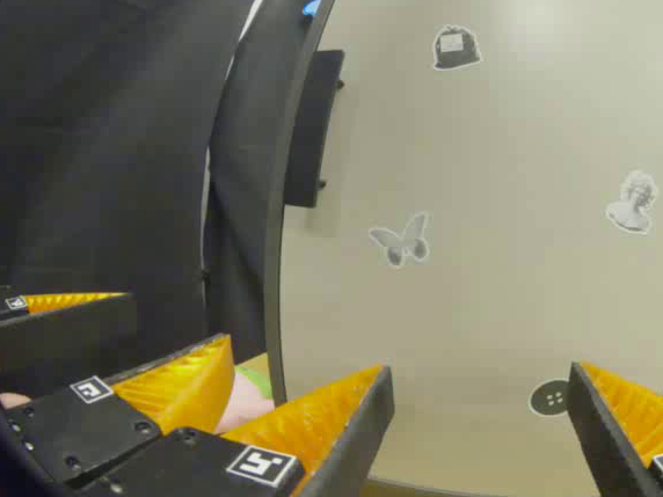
How far does the camera sit from pixel (231, 116), in mm?
925
How far does the camera sit from pixel (588, 60), in mm?
199
How far does the camera sit from pixel (567, 248), in mm?
228
How far does the camera sit from pixel (254, 17), in mm?
872
How far does the camera sit from pixel (212, 315), in mm?
1069
